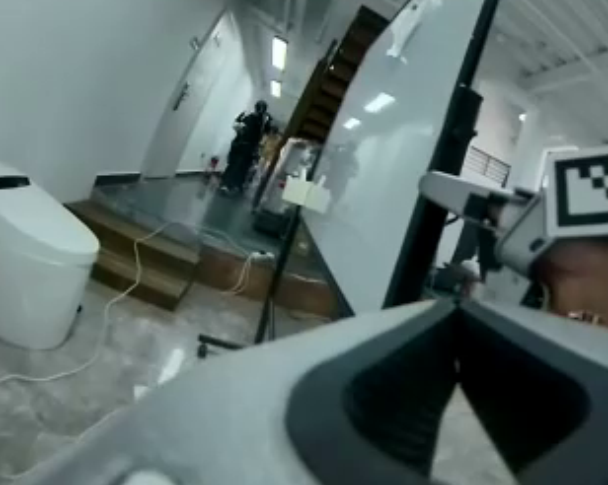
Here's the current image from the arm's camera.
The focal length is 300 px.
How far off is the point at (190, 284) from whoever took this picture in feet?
Close to 7.0 ft.
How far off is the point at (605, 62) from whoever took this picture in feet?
Close to 3.8 ft.
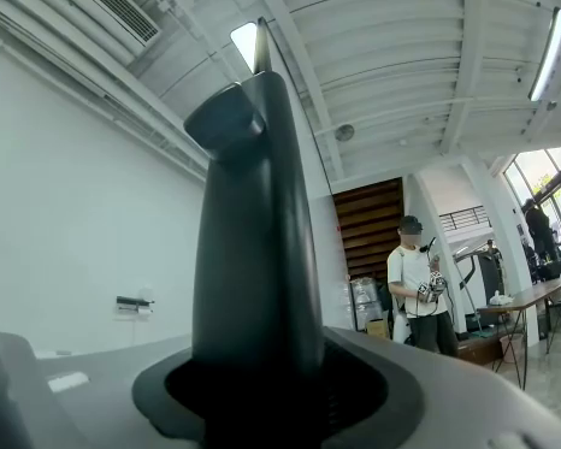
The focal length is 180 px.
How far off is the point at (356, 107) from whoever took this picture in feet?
Close to 5.4 ft.
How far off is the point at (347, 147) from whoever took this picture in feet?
Close to 7.1 ft.
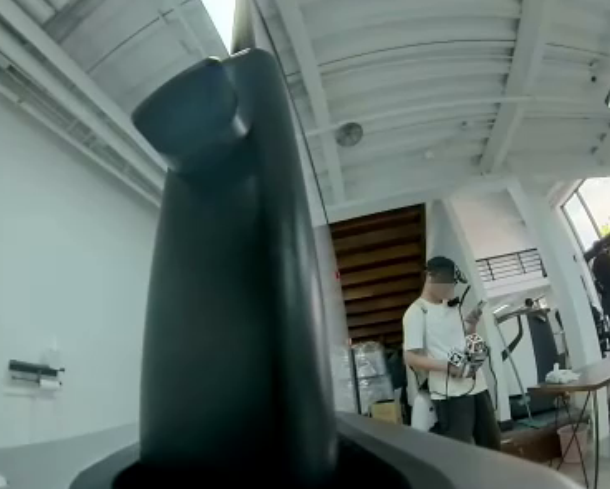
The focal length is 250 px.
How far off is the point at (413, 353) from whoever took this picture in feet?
Close to 4.5 ft.
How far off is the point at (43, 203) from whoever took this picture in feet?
Close to 3.3 ft.
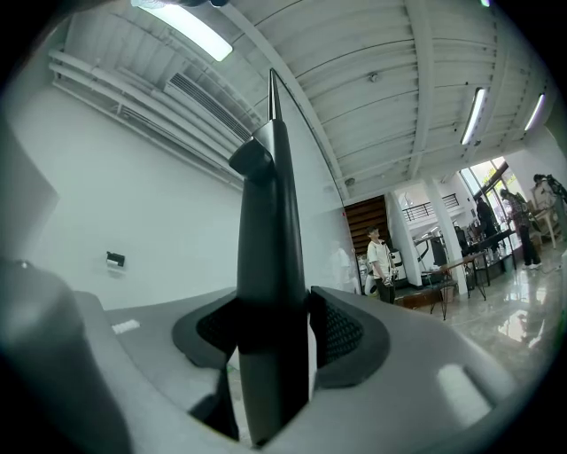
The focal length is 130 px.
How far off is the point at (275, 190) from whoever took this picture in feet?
Close to 0.3 ft.
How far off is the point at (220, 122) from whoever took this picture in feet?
Close to 4.1 ft.
